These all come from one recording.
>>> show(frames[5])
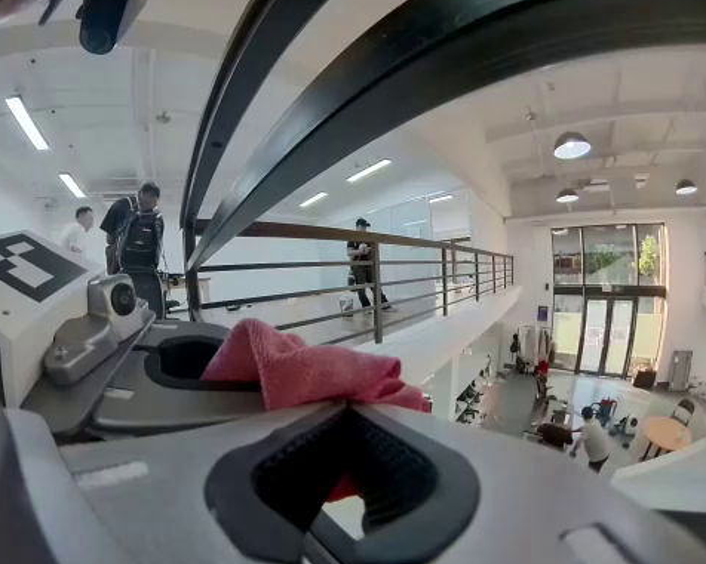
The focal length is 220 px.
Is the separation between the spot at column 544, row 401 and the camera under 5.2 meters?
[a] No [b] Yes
[b] Yes
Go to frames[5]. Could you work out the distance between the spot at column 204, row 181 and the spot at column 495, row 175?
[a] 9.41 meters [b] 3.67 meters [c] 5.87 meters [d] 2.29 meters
[c] 5.87 meters
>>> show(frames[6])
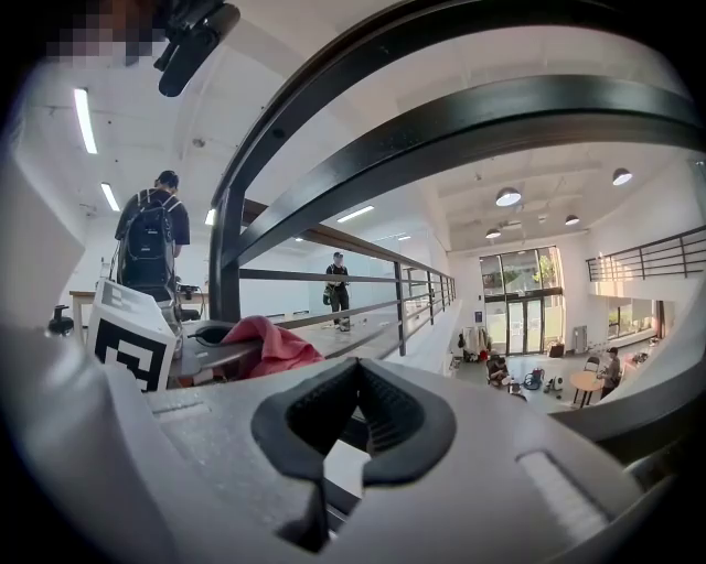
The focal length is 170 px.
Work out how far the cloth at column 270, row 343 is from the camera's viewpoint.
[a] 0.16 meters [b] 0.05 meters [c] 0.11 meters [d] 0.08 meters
[a] 0.16 meters
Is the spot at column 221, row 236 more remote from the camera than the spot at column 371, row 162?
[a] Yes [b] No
[a] Yes
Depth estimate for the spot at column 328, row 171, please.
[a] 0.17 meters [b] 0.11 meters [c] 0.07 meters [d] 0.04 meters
[b] 0.11 meters
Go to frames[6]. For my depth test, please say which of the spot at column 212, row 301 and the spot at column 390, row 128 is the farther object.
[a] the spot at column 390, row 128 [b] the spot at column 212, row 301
[b] the spot at column 212, row 301
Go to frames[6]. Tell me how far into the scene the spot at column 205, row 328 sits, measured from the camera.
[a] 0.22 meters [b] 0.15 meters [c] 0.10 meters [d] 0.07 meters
[b] 0.15 meters
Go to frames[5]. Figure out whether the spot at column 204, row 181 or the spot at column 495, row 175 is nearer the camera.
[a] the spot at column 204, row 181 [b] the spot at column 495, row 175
[a] the spot at column 204, row 181
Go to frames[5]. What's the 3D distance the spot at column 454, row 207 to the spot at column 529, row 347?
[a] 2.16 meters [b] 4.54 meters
[b] 4.54 meters
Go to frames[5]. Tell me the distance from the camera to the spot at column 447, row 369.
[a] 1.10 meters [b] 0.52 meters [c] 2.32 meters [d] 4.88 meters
[c] 2.32 meters
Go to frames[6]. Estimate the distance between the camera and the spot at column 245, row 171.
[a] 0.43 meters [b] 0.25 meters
[b] 0.25 meters
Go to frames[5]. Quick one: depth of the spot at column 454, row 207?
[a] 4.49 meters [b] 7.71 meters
[a] 4.49 meters
